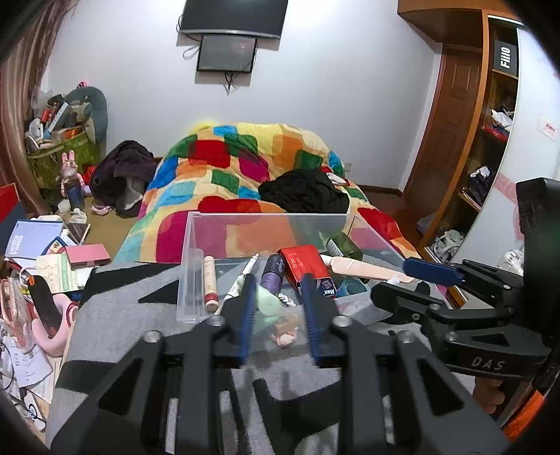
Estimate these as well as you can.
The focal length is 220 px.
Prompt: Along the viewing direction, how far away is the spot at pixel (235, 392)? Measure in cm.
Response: Somewhere near 14.5cm.

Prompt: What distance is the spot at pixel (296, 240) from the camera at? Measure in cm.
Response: It's about 32.2cm away.

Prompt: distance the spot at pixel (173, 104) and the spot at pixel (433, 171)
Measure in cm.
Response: It's about 244.5cm.

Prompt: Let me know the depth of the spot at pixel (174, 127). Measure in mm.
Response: The camera is 1394mm from the spot at pixel (174, 127).

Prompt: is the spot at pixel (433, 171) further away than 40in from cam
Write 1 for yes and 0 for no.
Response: 1

